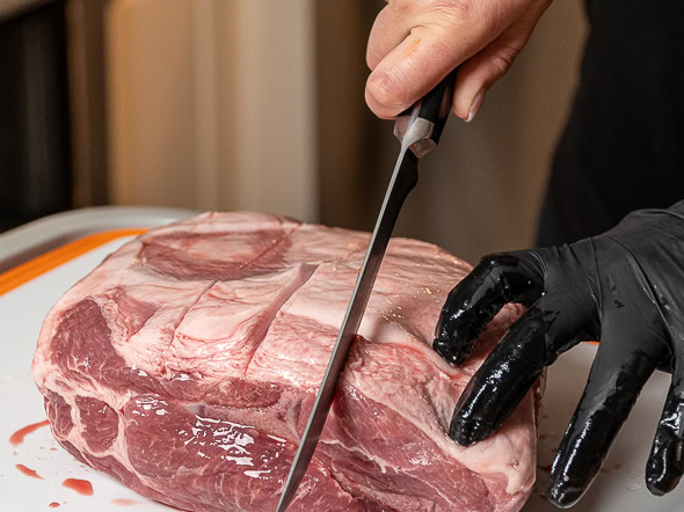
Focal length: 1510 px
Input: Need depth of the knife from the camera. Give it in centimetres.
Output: around 69.9 cm
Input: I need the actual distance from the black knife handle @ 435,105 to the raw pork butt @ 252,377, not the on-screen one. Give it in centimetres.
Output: around 16.6 cm
